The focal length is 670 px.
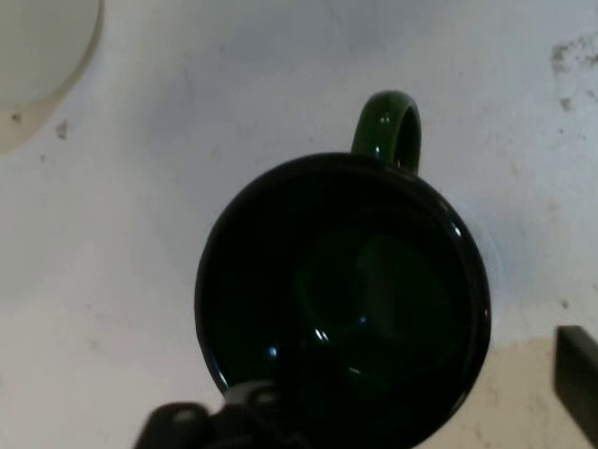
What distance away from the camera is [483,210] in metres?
0.25

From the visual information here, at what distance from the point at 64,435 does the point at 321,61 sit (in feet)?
0.69

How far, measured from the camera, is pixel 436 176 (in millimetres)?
257

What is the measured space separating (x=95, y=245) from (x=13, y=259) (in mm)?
47

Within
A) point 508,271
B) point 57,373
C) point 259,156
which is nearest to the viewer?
point 508,271

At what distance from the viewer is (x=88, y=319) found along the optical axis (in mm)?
313

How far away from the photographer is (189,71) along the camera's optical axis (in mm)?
294

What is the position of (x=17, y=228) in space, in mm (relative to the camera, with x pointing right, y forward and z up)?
(-135, 326, -2)

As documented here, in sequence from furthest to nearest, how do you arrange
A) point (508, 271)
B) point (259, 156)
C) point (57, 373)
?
point (57, 373), point (259, 156), point (508, 271)

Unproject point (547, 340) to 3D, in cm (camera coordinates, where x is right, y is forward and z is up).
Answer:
(9.0, 24.3, -4.2)

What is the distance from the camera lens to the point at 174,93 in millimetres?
297

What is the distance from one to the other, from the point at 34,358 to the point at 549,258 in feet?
0.78

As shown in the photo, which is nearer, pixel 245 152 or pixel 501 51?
pixel 501 51

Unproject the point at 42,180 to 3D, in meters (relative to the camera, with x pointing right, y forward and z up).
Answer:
(-0.121, 0.321, 0.021)

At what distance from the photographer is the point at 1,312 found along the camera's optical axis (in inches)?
12.99

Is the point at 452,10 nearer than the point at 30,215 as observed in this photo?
Yes

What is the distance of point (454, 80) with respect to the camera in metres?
0.26

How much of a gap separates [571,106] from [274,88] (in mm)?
116

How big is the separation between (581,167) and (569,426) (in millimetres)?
93

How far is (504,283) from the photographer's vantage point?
0.816ft

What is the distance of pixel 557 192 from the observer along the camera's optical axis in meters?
0.24

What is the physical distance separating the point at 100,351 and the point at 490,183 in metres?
0.19

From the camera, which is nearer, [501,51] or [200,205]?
[501,51]
